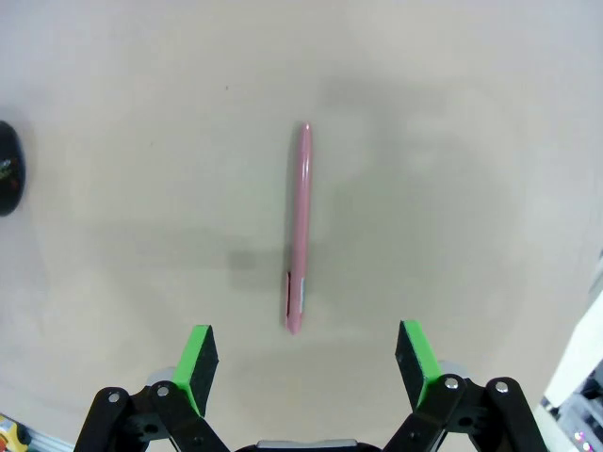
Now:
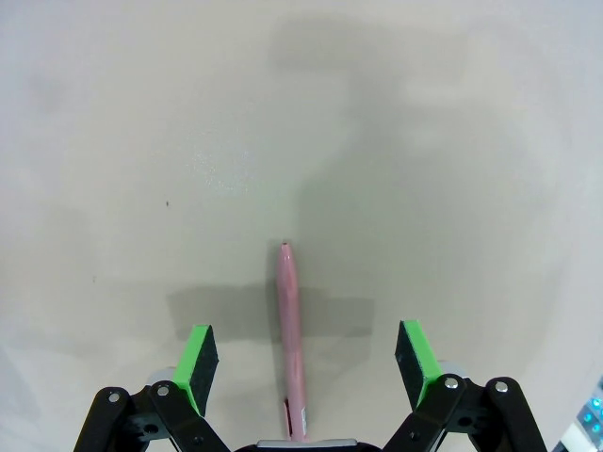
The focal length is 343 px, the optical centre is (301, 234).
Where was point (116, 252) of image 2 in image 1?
[179, 122]
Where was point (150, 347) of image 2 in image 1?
[183, 208]
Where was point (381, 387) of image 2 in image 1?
[370, 269]
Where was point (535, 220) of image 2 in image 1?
[491, 138]
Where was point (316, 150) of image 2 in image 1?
[334, 63]
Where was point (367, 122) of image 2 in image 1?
[368, 51]
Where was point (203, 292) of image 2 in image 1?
[240, 157]
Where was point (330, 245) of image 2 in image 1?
[337, 128]
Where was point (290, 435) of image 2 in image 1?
[287, 317]
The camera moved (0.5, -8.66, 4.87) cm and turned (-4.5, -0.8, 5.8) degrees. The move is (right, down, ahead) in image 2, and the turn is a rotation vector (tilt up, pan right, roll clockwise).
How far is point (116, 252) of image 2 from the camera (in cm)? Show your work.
Same point in image 1: (179, 122)
Lens distortion: too large to triangulate
Depth ≈ 14.5 cm
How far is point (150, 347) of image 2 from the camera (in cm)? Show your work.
Same point in image 1: (183, 208)
Lens distortion: too large to triangulate
Depth ≈ 16.5 cm
